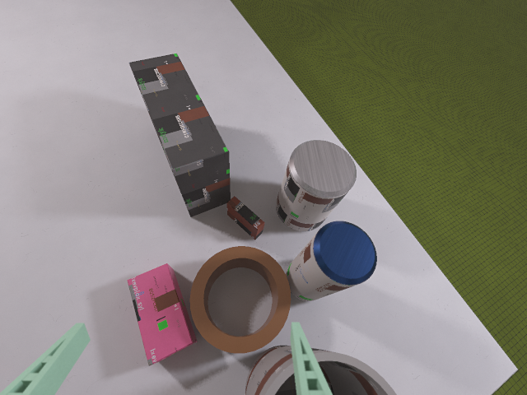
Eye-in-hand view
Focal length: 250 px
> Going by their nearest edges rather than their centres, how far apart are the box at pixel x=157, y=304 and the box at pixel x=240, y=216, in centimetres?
10
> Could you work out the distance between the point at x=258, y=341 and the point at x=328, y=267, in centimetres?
11
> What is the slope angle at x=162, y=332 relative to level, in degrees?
0
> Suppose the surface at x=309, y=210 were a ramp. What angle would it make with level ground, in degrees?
90
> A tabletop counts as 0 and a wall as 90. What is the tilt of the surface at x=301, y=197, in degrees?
90
